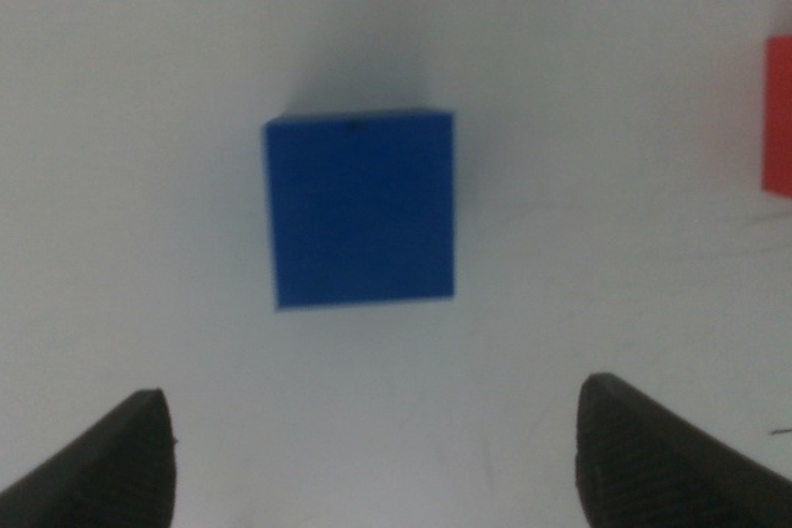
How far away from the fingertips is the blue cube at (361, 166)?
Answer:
0.078m away.
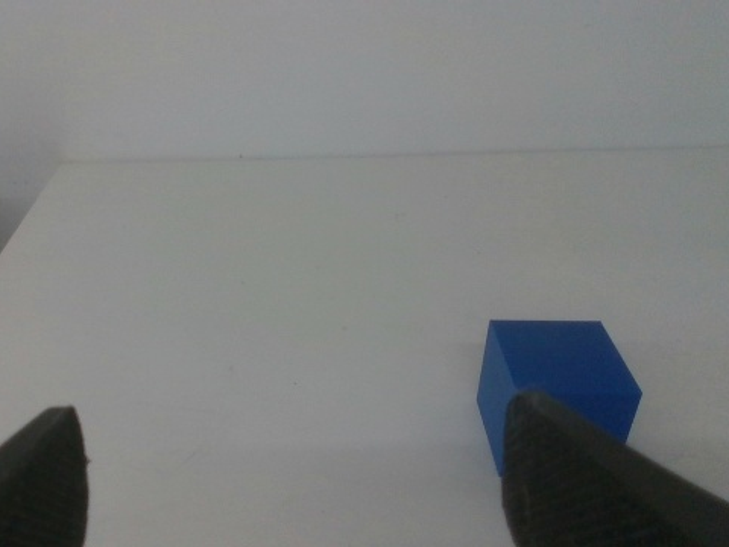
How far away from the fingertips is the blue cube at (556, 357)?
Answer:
0.214m away.
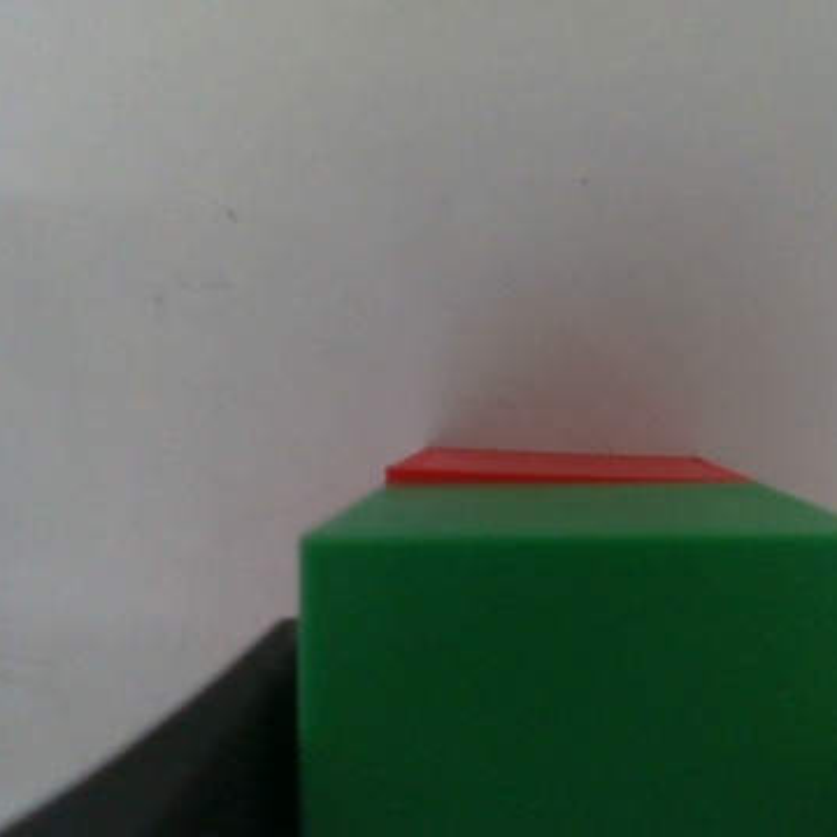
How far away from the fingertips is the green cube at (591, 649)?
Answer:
0.029m away.
